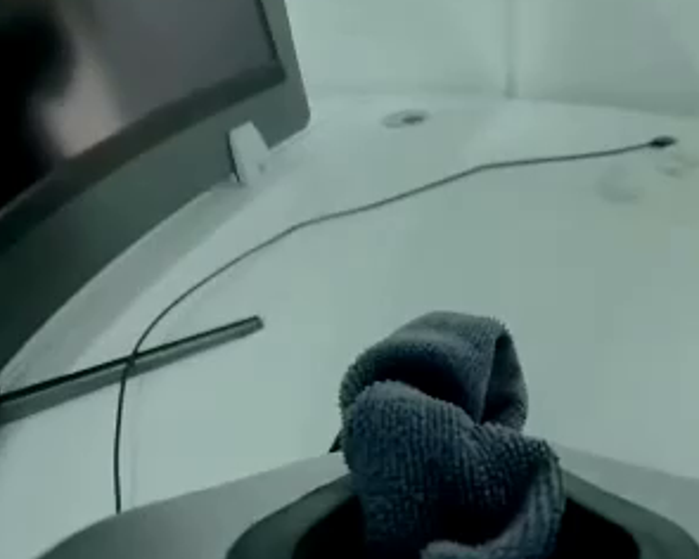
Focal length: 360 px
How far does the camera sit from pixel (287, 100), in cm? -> 39.0 centimeters or so.
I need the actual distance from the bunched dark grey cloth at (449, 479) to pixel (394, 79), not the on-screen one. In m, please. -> My estimate is 0.622 meters.
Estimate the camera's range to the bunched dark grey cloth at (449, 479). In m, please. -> 0.066 meters, roughly.
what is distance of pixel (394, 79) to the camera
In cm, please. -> That's 55.6 centimeters.
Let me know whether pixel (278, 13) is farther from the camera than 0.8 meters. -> no
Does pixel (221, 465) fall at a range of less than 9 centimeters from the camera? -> no
